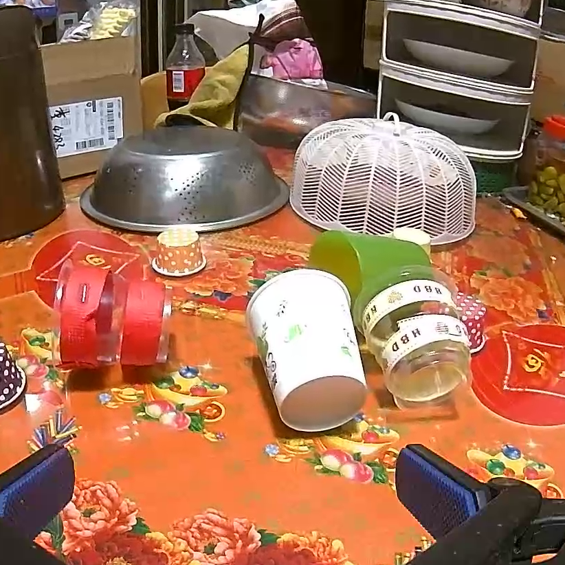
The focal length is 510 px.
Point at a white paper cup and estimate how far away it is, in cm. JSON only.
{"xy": [306, 349], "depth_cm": 28.3}
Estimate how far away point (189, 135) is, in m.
0.595
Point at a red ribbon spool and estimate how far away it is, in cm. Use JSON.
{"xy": [110, 315], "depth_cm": 31.0}
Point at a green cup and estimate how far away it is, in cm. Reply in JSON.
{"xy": [361, 258], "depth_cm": 34.3}
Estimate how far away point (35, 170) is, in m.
0.526
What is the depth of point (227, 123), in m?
0.720
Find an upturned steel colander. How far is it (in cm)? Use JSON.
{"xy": [185, 181], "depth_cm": 53.7}
